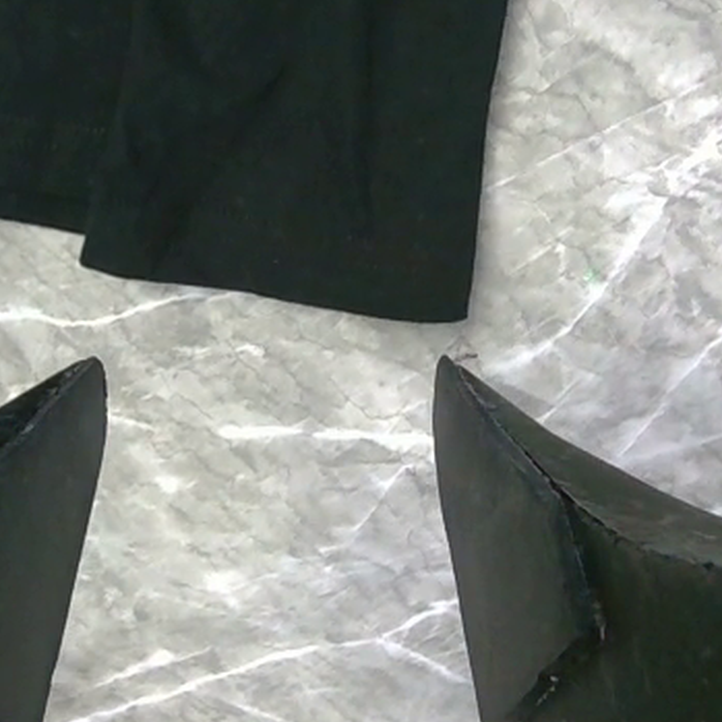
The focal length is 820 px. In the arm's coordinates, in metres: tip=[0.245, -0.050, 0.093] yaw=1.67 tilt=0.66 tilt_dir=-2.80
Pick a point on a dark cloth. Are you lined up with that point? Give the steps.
Dark cloth: at (178, 25)
Spot straight below the gripper: (328, 283)
Gap right in the image ≈ -0.040 m
Gap up in the image ≈ 0.067 m
Image right, in the arm's axes = (cos(yaw), sin(yaw)) = (cos(1.67), sin(1.67)) = (-0.099, 0.995)
Image up, in the arm's axes = (-sin(yaw), cos(yaw)) = (-0.995, -0.099)
Move = gap right × image right + gap up × image up = -0.040 × (-0.099, 0.995) + 0.067 × (-0.995, -0.099) = (-0.063, -0.046) m
Goal = tip + move = (0.245, -0.050) + (-0.063, -0.046) = (0.182, -0.096) m
Distance to move = √((-0.063)² + (-0.046)²) = 0.078 m
Lined up (within 0.02 m)? 0.078 ≥ 0.02, so no
